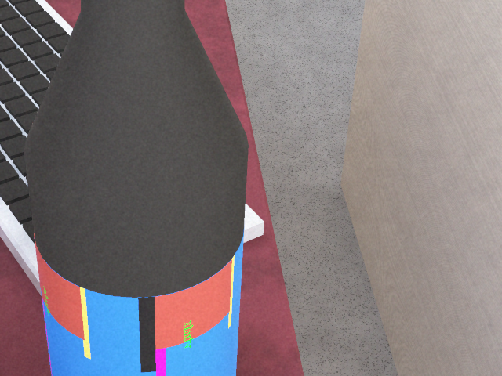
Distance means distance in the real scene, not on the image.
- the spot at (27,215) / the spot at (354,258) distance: 1.114m.
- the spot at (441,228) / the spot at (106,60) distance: 0.961m.
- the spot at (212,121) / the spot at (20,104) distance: 0.356m.
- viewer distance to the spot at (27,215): 0.565m.
